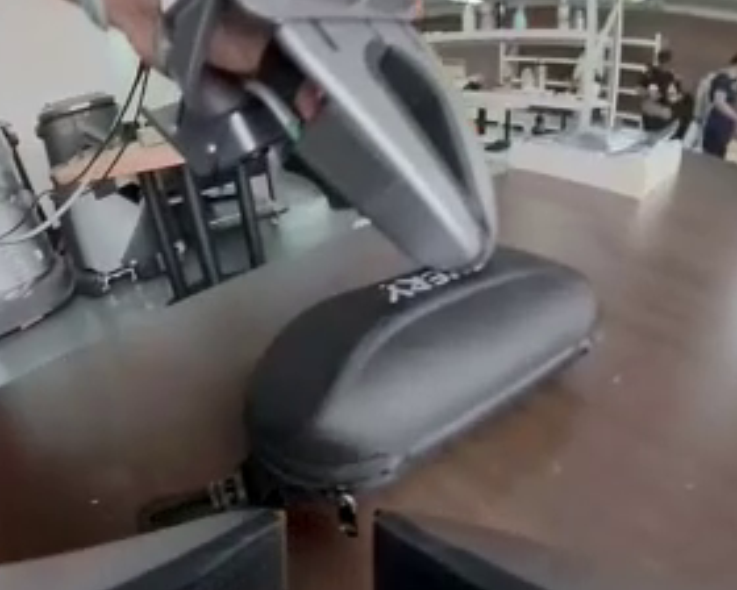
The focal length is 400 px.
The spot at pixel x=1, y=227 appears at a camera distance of 1411 millimeters.
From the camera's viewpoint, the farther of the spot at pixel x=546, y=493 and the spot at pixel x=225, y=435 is the spot at pixel x=225, y=435.
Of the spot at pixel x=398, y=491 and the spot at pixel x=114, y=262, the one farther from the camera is the spot at pixel x=114, y=262.
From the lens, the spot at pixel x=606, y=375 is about 195 millimeters away.
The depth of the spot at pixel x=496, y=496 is 138 millimeters.
